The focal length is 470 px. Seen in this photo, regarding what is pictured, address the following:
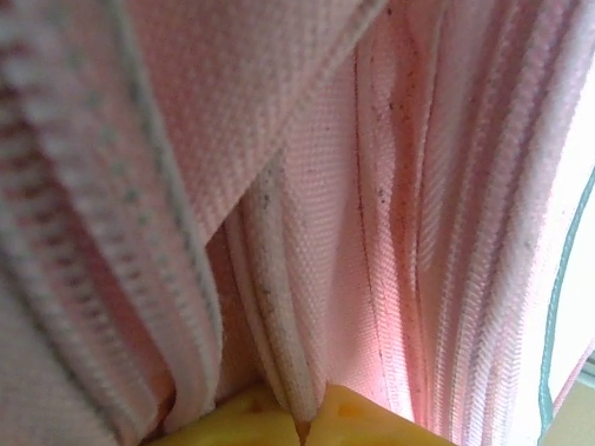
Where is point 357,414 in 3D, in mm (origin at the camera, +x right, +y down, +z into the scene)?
(10, 32, 76)

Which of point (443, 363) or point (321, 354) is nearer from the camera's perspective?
point (321, 354)

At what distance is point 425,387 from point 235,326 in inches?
2.51

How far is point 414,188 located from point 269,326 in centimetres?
4.5

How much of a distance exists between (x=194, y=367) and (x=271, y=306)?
1.4cm

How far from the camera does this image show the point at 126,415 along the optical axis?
6.0cm

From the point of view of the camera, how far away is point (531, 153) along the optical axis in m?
0.09

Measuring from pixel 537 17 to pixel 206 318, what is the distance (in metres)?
0.07

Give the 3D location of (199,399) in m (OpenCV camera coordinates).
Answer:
(-0.015, 0.027, 0.069)

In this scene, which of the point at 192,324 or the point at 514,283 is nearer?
the point at 192,324

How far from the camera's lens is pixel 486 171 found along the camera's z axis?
90 millimetres

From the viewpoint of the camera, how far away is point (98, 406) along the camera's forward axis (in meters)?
0.06

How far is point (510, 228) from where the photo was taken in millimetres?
93

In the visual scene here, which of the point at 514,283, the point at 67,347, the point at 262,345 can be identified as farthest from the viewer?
the point at 514,283

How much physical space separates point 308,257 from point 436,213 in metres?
0.04

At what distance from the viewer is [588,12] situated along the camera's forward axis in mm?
77

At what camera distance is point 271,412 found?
77mm

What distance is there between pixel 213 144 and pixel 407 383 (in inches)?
3.42

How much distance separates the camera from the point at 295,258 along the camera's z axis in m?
0.07

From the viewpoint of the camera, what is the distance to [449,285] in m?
0.10

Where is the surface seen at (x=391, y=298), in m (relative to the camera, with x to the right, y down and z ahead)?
(0.022, 0.017, 0.106)

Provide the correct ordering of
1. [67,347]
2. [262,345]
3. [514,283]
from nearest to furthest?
[67,347], [262,345], [514,283]
